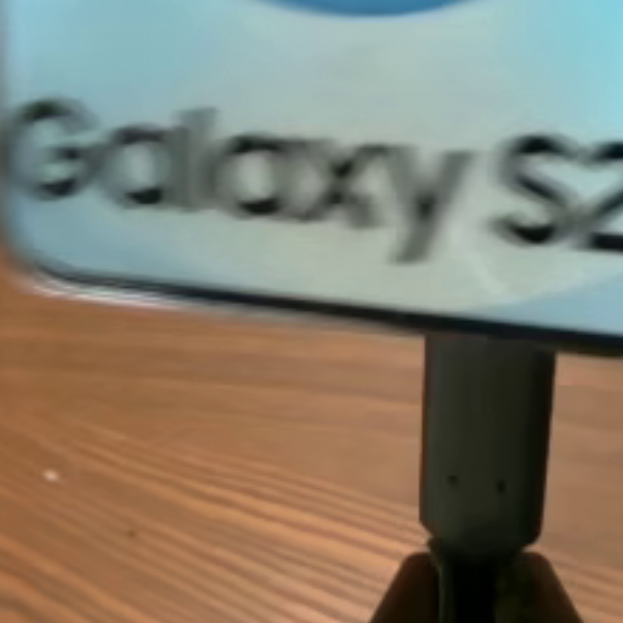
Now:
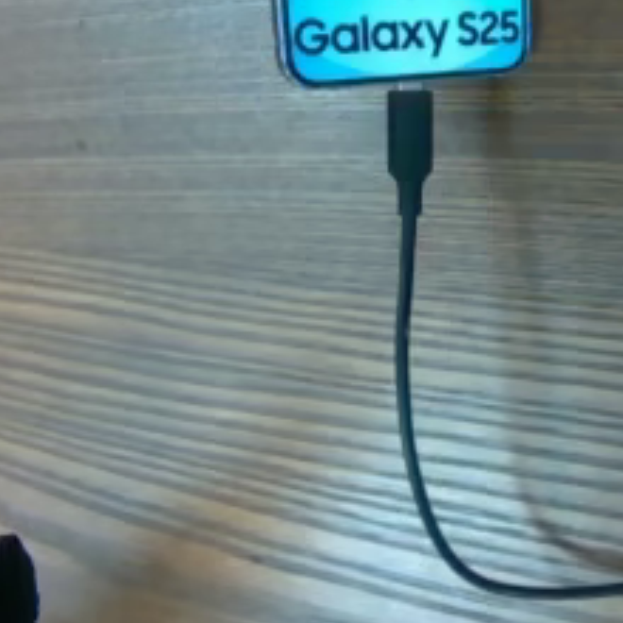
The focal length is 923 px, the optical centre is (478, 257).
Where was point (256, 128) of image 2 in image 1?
[619, 408]
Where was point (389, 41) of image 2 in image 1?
moved
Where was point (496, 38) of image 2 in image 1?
moved
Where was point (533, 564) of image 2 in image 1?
out of view
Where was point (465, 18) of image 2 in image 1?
moved
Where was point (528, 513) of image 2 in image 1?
out of view
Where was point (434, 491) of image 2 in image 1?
out of view
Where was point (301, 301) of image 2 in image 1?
out of view
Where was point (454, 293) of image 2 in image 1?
out of view
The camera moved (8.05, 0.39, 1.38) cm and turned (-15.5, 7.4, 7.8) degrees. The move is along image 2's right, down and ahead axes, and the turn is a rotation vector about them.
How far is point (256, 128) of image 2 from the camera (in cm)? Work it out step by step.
Same point in image 1: (619, 408)
Lens distortion: small
Without the rotation = (619, 408) rotated by (15.5, -7.4, -7.8) degrees = (500, 145)
Disparity in x = 500 - 256 = 244 px
Pixels from centre = 500 - 478 = 22 px
Depth = (focal length * move right - pixels from centre * move ahead) / disparity = (923 * 8.05 - 22 * 1.38) / 244 = (7430.15 - 30.36) / 244 = 7399.79 / 244 = 30.3 cm
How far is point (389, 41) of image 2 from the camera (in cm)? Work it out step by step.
Same point in image 1: it moved, so can't triangulate
Depth by eye ≈ 24.9 cm
